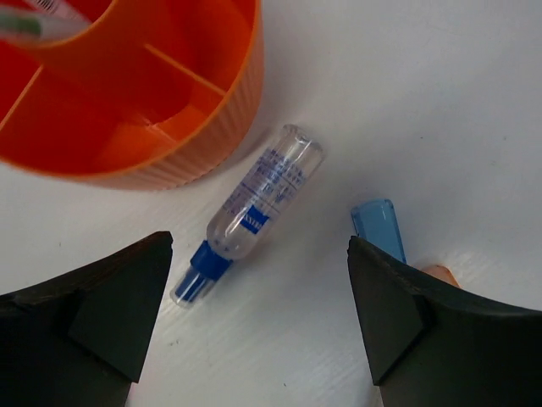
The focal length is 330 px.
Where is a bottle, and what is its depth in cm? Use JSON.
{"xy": [286, 164], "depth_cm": 20.1}
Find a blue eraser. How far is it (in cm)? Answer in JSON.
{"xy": [375, 220], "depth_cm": 21.0}
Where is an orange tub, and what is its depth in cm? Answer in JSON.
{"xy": [140, 102], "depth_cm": 17.2}
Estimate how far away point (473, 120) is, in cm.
22.5
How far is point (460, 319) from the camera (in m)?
0.06
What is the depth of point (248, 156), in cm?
22.8
